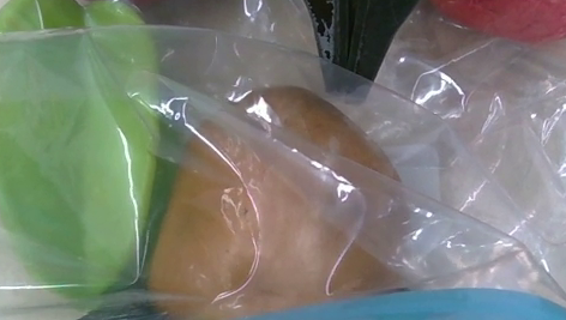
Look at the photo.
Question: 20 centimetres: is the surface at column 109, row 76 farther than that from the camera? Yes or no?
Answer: no

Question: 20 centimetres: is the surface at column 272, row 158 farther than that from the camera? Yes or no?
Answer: no

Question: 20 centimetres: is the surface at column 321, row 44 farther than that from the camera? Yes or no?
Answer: no

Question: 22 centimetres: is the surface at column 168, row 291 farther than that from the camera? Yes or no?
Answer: no

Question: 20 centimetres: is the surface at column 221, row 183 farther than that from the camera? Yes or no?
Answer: no

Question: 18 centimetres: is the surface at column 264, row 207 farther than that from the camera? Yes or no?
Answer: no

